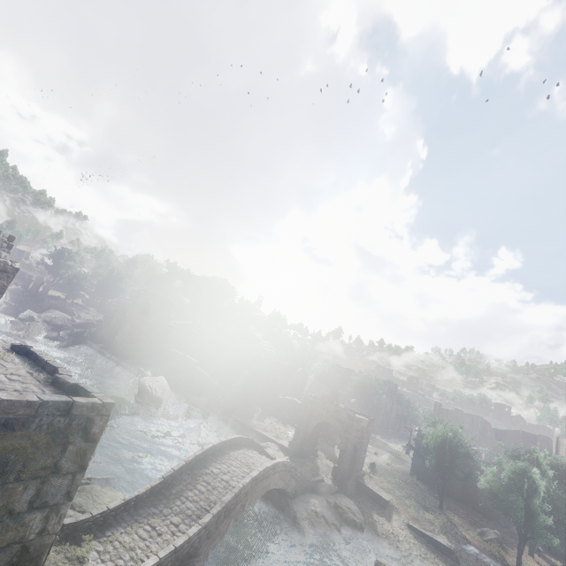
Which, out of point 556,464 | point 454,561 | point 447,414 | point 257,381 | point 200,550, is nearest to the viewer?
point 200,550

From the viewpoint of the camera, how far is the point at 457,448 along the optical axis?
105ft

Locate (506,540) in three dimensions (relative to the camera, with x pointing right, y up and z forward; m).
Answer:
(22.60, -26.09, 28.64)

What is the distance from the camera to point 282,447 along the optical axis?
1248 inches

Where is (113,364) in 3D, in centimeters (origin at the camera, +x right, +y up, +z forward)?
(-2592, -1252, 4331)

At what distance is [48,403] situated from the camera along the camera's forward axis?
5695 mm

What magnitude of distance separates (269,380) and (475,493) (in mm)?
31262

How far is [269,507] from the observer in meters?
20.7

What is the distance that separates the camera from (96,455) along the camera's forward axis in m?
21.0

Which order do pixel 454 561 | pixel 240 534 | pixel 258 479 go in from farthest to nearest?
pixel 454 561 → pixel 240 534 → pixel 258 479

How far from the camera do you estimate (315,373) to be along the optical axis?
254 ft

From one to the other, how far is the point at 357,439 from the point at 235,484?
15.2m

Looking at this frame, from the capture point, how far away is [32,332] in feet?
141

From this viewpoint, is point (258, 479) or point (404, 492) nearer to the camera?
point (258, 479)

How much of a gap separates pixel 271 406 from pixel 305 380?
37.9 feet

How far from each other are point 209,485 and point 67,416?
13318mm

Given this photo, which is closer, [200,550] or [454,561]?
[200,550]

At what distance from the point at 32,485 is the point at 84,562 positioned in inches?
366

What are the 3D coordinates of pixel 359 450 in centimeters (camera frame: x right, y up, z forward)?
(726, -1592, 2688)

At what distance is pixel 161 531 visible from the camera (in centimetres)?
1338

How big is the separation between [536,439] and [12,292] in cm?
11946

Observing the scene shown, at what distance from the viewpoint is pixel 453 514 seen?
29688mm

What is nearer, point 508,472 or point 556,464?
point 508,472
